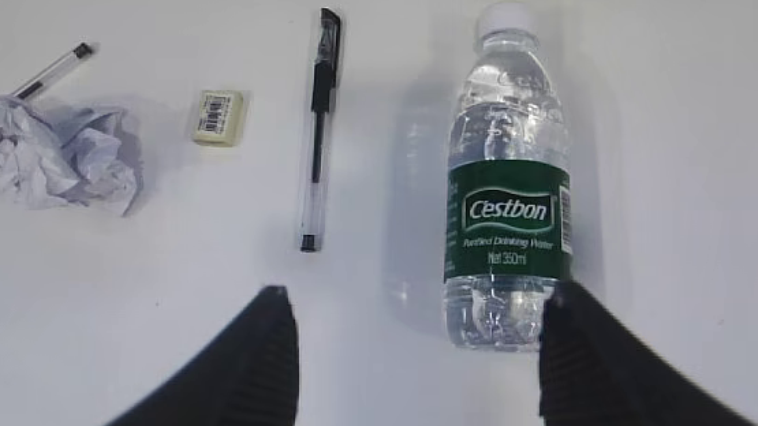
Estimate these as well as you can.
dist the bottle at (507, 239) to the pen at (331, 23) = 0.19 m
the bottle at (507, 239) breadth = 0.06 m
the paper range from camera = 0.35 m
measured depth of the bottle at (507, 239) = 0.30 m
